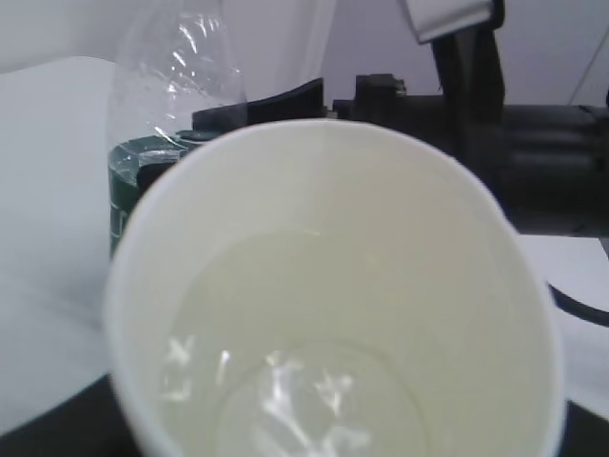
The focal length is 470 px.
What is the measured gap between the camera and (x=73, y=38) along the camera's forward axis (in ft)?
1.69

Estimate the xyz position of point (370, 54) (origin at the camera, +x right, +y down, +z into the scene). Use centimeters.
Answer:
(20.5, -49.2, 146.2)

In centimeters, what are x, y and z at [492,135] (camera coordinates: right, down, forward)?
(6.6, -2.7, 16.6)

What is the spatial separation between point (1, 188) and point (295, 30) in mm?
1056

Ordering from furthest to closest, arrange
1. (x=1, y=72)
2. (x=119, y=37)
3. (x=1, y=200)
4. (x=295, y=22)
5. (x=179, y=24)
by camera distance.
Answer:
1. (x=295, y=22)
2. (x=119, y=37)
3. (x=1, y=72)
4. (x=1, y=200)
5. (x=179, y=24)

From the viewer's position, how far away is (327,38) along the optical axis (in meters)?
1.50

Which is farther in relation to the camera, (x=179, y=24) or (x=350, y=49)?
(x=350, y=49)

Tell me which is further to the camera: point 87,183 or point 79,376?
point 87,183

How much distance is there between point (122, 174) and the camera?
0.620ft

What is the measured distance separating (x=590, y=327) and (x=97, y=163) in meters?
0.36

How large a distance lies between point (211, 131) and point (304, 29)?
47.47 inches

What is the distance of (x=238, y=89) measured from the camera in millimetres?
193

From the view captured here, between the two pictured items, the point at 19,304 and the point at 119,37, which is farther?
the point at 119,37

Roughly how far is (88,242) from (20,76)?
26.9 cm

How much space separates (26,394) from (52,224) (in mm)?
119

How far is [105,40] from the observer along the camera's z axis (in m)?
0.56

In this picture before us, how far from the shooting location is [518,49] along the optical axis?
132.2 centimetres

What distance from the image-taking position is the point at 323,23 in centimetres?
142.5

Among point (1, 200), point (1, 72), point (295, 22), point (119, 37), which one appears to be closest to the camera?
point (1, 200)

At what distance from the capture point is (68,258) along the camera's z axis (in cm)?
25.8

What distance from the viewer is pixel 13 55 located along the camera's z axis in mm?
449

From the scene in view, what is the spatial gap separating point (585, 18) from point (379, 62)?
0.56 m

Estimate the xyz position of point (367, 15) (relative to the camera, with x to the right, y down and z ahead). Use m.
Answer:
(0.191, -0.596, 1.425)
